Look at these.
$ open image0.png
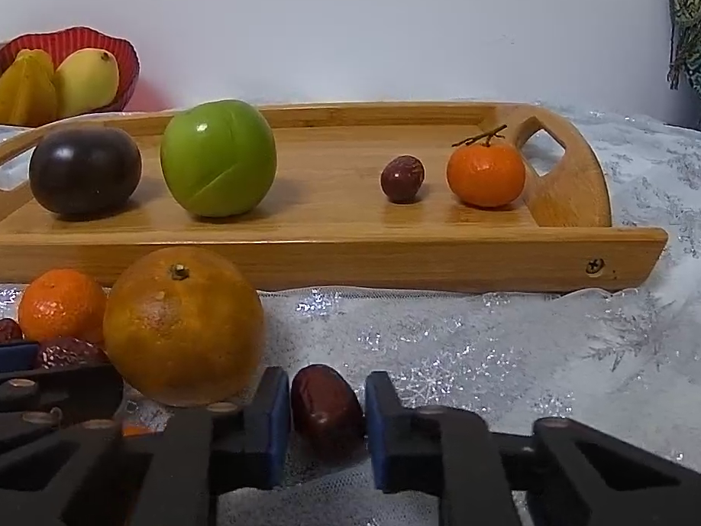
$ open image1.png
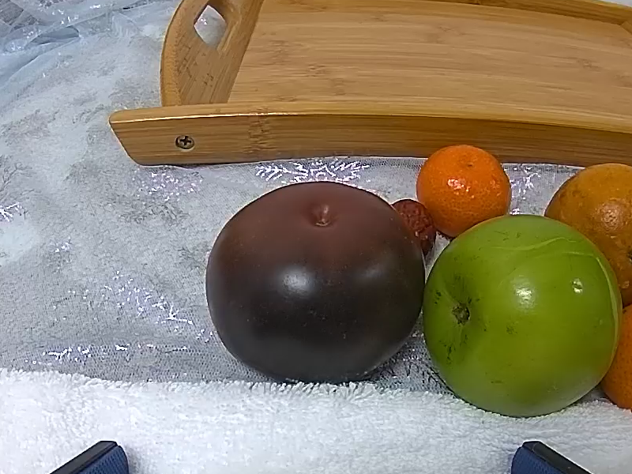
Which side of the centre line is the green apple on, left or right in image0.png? Left
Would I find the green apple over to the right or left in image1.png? Right
